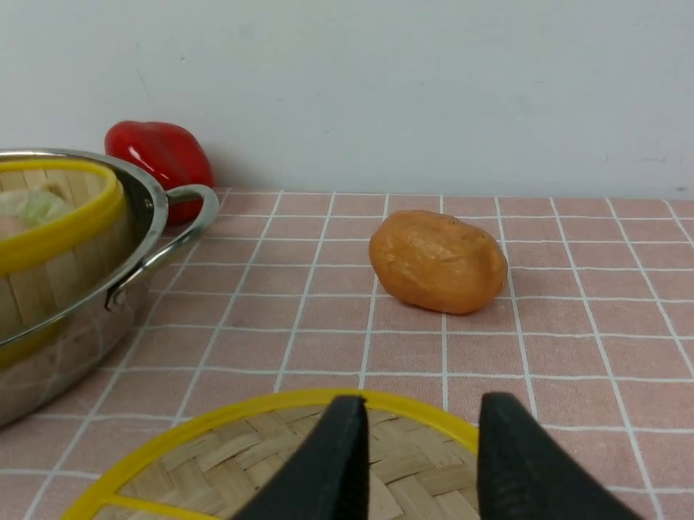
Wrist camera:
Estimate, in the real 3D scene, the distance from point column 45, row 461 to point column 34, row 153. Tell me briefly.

Roughly 8.9 inches.

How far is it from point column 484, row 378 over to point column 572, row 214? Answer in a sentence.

The distance is about 8.9 inches.

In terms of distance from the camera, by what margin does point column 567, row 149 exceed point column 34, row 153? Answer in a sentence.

It's 2.8 inches farther away.

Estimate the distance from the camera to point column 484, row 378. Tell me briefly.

Roughly 14.4 inches.

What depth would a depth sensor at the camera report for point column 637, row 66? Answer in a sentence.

Point column 637, row 66 sits about 19.4 inches away.

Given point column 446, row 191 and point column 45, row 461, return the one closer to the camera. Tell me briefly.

Closer: point column 45, row 461

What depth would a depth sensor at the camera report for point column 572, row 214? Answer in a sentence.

That's 21.0 inches.

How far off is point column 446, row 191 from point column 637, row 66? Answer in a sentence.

It comes to 7.2 inches.

